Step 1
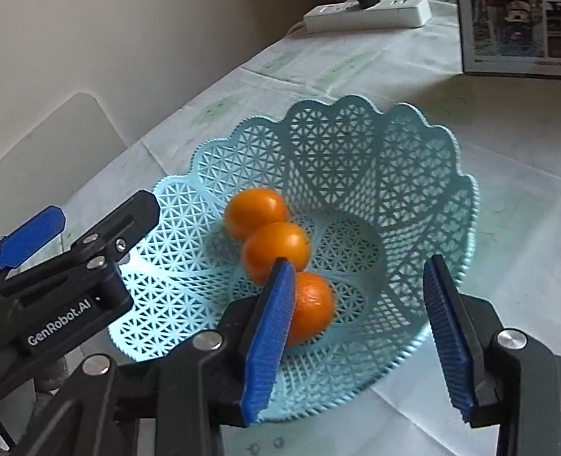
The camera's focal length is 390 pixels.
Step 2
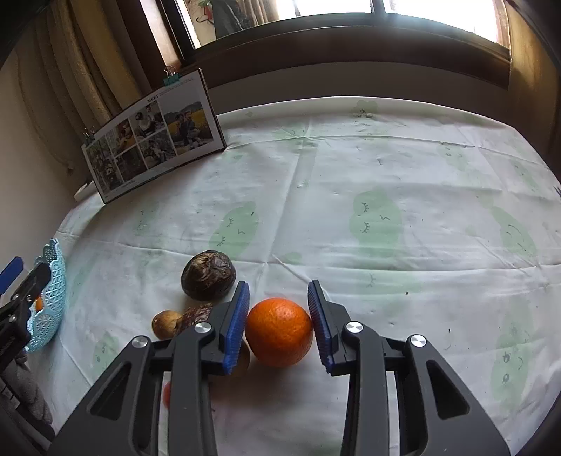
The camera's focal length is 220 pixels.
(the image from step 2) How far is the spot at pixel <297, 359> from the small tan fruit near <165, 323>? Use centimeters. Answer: 9.2 centimeters
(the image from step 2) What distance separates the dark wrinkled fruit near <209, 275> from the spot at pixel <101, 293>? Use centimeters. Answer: 17.4 centimeters
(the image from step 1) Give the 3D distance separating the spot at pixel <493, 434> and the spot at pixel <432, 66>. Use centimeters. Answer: 33.6 centimeters
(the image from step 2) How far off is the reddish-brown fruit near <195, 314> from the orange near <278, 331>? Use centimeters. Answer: 5.4 centimeters
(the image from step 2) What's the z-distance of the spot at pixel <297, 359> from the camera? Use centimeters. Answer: 9.7 centimeters
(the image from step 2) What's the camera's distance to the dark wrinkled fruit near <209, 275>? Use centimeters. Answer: 14.3 centimeters
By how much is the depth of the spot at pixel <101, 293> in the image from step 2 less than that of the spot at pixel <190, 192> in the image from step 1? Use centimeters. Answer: 9.7 centimeters
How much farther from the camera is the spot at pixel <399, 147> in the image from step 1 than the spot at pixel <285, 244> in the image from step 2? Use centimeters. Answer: 6.0 centimeters
